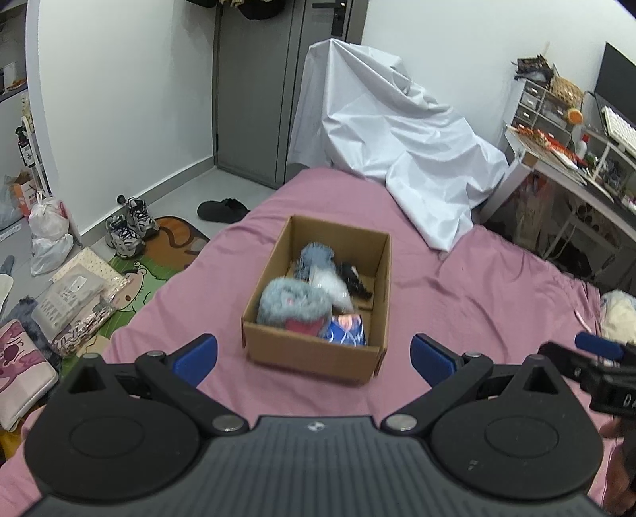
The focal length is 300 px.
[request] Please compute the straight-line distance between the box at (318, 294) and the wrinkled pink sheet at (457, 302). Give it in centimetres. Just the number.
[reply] 26.3
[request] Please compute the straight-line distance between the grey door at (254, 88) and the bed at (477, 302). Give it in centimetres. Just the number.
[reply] 131.4
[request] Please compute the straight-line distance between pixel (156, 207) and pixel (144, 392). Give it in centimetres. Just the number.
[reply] 143.9
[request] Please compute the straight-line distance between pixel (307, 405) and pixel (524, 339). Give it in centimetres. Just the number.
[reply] 38.0
